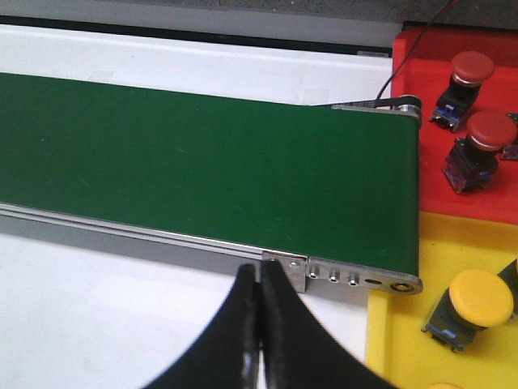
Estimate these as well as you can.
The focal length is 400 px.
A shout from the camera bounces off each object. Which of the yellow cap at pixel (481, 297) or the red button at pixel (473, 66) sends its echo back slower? the red button
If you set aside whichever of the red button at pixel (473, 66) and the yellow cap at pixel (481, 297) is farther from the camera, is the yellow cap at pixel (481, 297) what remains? yes
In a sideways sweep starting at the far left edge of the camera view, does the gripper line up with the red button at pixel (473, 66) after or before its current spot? after
